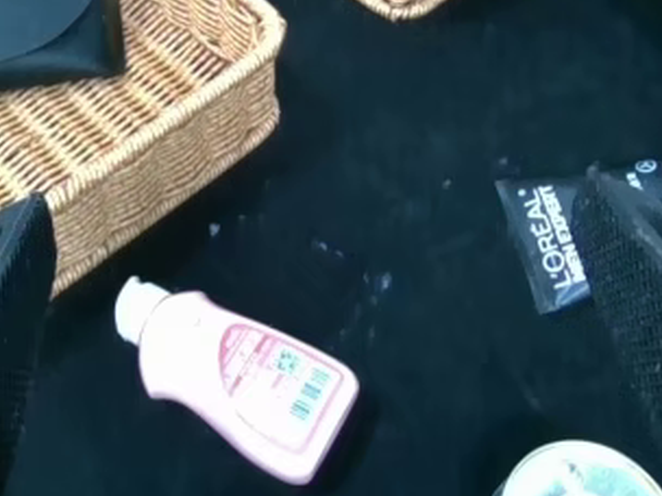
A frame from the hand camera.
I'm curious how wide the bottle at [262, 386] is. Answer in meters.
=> 0.044 meters
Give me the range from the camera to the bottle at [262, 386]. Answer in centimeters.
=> 29.2 centimeters
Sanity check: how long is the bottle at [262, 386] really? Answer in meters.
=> 0.112 meters
